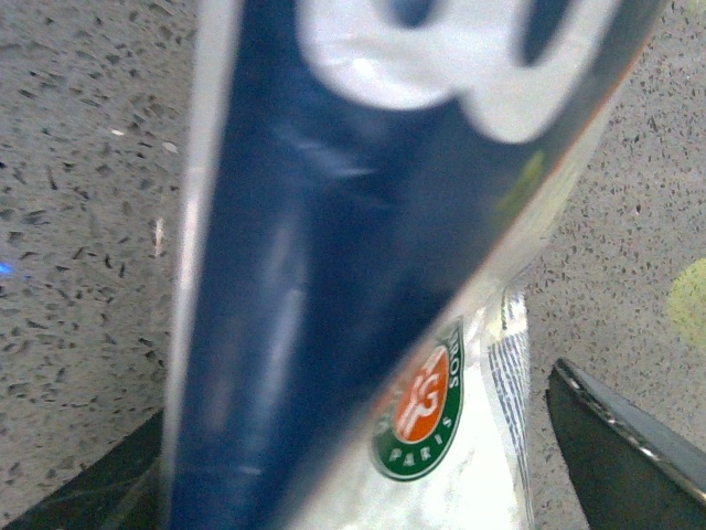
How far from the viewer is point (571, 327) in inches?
6.19

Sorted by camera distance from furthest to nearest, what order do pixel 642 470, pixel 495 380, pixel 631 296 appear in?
pixel 631 296 → pixel 495 380 → pixel 642 470

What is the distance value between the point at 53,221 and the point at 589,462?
115 mm

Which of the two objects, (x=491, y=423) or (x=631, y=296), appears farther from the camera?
(x=631, y=296)

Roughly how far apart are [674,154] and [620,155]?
0.034m

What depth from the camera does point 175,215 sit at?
0.312ft

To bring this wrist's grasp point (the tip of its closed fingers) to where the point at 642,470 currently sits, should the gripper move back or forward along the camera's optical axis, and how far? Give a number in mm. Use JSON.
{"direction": "back", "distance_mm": 29}

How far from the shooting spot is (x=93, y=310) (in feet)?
0.299

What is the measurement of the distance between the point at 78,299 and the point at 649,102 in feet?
0.634

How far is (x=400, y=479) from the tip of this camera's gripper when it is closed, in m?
0.026

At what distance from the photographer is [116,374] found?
0.095 m

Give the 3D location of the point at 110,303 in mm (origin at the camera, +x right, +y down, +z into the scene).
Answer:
(-51, 7, 92)

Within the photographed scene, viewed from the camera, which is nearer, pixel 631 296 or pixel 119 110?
pixel 119 110

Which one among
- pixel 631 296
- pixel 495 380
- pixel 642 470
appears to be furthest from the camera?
pixel 631 296

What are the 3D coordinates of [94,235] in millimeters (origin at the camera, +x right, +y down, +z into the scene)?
(-53, -7, 89)

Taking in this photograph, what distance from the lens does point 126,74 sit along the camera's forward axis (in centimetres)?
8.8

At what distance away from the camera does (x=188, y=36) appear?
0.299 feet

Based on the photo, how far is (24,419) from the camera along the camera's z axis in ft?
0.290

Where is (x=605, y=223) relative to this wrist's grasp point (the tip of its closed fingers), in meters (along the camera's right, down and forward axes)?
(0.083, -0.039, 0.058)

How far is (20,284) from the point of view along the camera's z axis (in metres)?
0.085

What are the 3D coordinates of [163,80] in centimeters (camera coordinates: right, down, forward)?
(-3.9, -3.9, 9.0)

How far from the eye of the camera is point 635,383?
0.181 m

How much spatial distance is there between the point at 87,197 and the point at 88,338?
29 mm

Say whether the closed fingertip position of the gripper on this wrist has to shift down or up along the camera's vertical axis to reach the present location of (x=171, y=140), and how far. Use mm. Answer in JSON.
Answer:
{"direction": "up", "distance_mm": 50}

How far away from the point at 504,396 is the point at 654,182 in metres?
0.127

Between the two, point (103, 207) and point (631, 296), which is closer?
point (103, 207)
